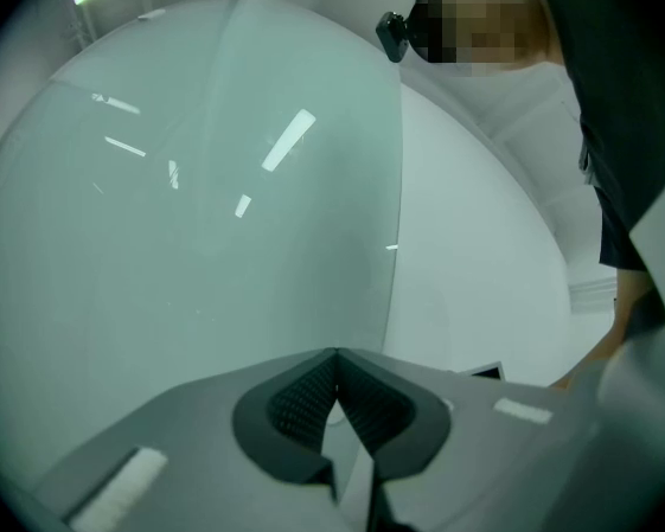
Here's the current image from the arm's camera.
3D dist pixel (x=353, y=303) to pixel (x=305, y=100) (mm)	626
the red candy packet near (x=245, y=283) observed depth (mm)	no red candy packet in view
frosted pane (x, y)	(x=196, y=198)
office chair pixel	not found
